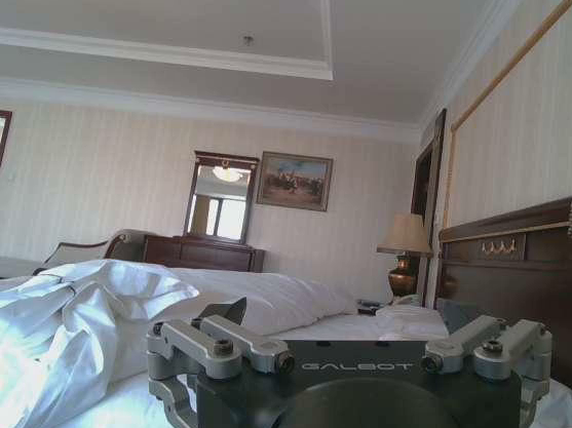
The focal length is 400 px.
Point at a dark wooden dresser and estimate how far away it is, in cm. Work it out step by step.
Pixel: (183, 251)
Edges: (144, 249), (263, 256)
Apparent size = √((263 - 144)² + (256 - 249)²) = 119 px
Real size ≈ 115.2 cm
Distance from the camera = focal length × real size / apparent size = 400 × 115.2 / 119 = 387.2 cm
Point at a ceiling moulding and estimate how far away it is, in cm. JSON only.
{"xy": [18, 89], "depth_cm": 455.4}
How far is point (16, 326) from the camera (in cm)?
80.6
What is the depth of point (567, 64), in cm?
136.2
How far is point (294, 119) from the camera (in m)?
4.439
